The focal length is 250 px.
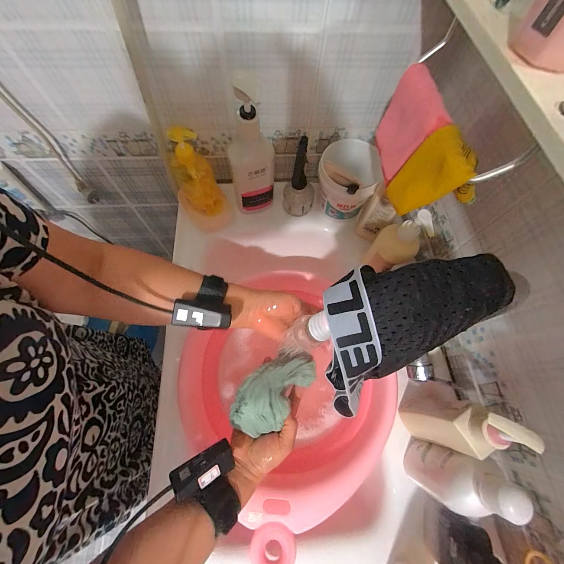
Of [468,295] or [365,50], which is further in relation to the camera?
[365,50]

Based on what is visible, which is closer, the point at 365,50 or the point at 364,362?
the point at 364,362

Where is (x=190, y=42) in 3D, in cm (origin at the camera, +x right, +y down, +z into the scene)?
(-13.3, -35.0, 36.9)

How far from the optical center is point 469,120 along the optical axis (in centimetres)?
35.3

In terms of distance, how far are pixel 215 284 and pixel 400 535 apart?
50.4cm

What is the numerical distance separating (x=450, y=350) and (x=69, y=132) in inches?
31.52

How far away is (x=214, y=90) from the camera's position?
0.430 metres

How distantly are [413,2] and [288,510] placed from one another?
701 mm

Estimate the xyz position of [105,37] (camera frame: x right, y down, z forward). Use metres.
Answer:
(-0.252, -0.348, 0.360)

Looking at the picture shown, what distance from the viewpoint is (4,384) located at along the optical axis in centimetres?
18.7

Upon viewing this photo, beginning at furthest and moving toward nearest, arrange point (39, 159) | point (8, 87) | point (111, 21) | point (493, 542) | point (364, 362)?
point (39, 159) > point (8, 87) > point (111, 21) > point (493, 542) > point (364, 362)

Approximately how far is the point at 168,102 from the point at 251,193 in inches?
8.08

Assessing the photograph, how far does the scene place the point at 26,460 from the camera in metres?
0.192

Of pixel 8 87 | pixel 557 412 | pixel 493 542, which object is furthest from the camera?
pixel 8 87

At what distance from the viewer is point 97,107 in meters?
0.447

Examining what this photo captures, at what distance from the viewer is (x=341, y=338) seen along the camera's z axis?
0.197 metres

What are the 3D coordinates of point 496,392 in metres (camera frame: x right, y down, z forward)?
(0.294, 0.151, 0.347)

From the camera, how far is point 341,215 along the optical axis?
1.805 feet

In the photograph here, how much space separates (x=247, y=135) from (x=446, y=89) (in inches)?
11.93

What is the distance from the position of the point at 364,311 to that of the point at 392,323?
21 mm

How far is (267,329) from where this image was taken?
1.255ft

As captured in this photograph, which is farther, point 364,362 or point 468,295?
point 364,362

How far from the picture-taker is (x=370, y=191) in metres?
0.478
